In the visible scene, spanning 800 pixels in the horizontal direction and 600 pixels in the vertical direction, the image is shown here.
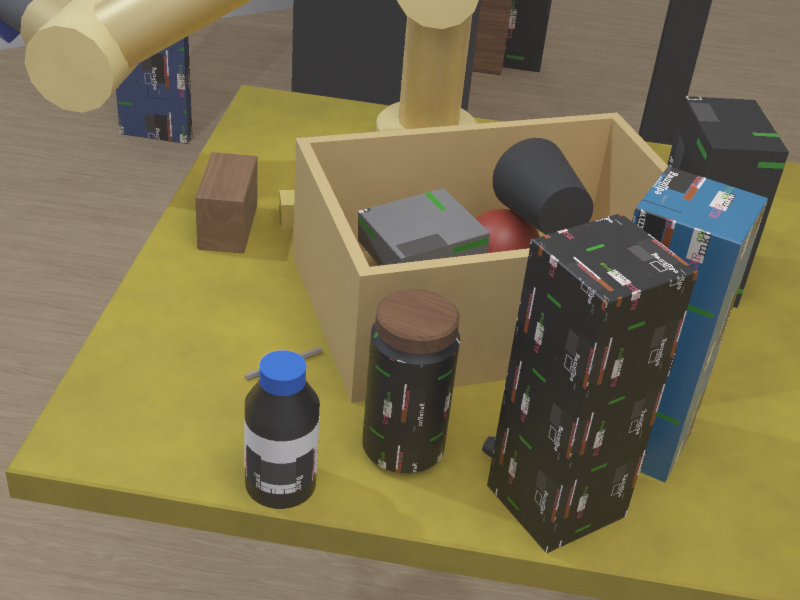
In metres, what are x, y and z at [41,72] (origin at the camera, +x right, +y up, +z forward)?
(-0.318, 0.202, 0.977)

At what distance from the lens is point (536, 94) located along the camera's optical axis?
329.0cm

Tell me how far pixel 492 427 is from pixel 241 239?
0.30 metres

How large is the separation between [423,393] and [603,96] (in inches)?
107.48

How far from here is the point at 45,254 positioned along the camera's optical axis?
2.46m

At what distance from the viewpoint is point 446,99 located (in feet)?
3.61

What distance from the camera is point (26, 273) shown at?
7.862 feet

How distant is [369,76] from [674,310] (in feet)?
6.47

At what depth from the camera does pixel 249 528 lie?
0.76 m

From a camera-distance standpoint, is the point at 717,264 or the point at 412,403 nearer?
the point at 717,264

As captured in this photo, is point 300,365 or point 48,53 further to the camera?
point 48,53

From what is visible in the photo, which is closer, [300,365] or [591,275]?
[591,275]

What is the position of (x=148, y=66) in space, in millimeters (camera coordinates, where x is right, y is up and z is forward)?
(-632, 587, 2774)

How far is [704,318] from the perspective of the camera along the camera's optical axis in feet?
2.35

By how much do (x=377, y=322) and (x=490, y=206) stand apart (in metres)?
0.32

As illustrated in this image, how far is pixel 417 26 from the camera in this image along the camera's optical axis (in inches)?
41.73

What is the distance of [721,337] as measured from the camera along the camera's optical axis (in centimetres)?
78.4
